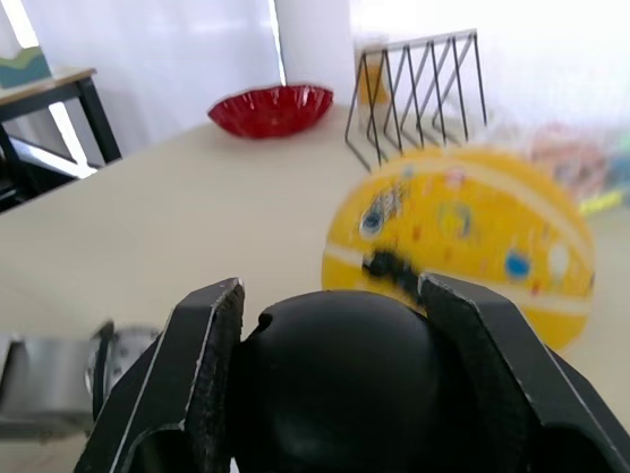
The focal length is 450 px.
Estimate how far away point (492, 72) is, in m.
0.727
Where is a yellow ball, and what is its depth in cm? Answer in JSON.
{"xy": [471, 214], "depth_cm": 23.8}
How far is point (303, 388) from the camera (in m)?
0.071
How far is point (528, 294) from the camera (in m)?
0.230
